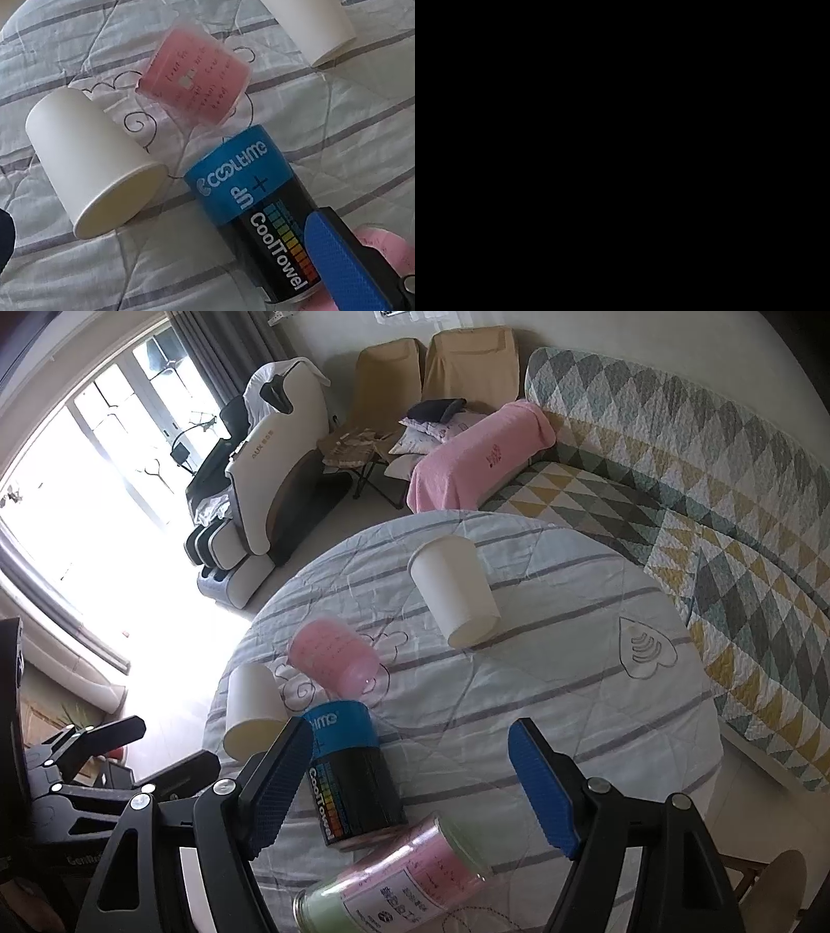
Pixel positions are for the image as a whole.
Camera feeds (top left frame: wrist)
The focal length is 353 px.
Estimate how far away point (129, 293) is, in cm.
22.3
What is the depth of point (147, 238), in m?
0.24
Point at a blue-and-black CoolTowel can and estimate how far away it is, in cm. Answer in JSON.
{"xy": [257, 219], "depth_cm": 19.3}
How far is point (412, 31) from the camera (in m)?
0.32
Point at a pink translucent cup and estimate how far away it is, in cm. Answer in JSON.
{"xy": [197, 82], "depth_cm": 23.7}
